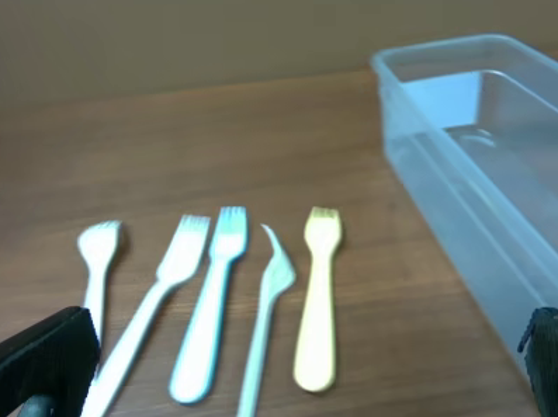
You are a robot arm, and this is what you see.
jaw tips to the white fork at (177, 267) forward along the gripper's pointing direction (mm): 201
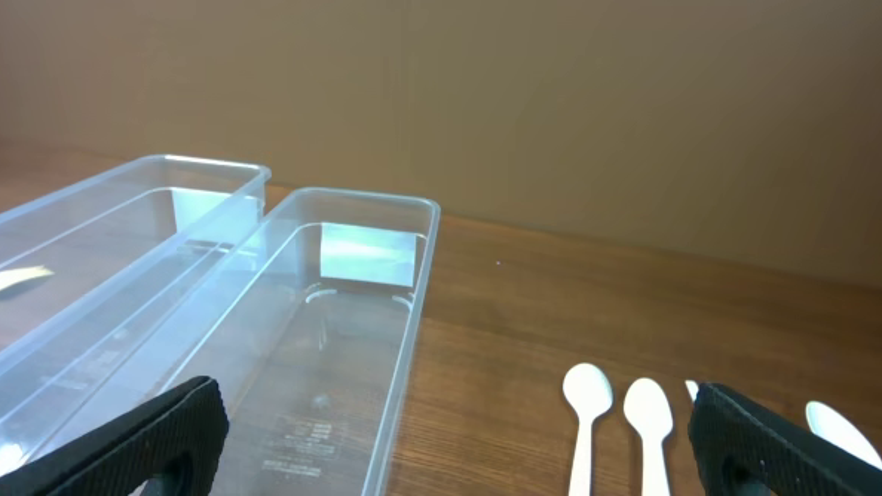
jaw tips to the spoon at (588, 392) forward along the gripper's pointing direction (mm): 209
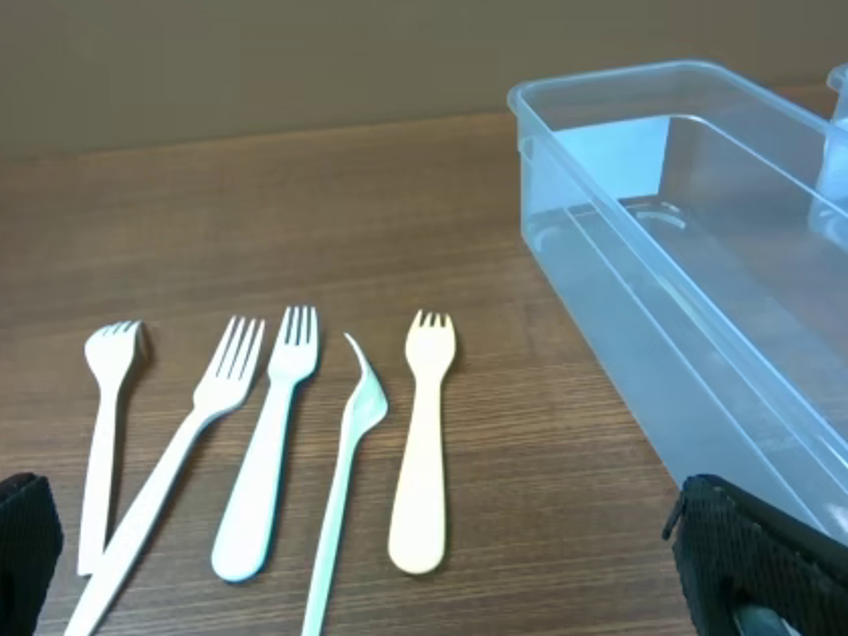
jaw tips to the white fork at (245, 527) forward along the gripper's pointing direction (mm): 128
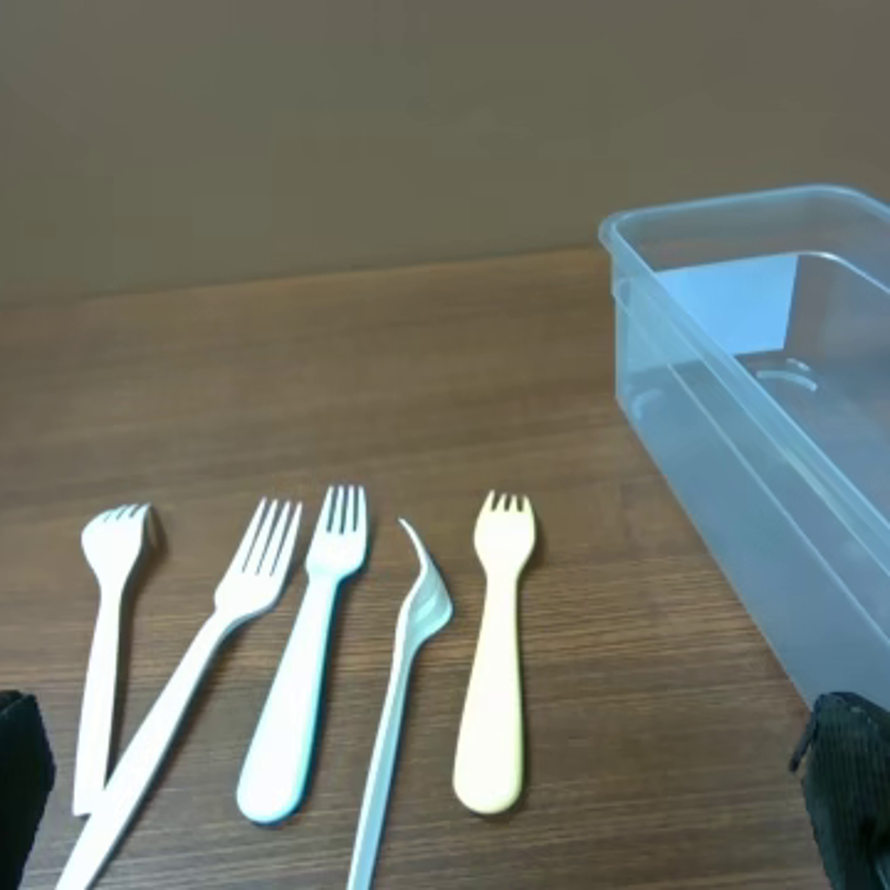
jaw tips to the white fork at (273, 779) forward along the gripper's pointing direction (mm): 119
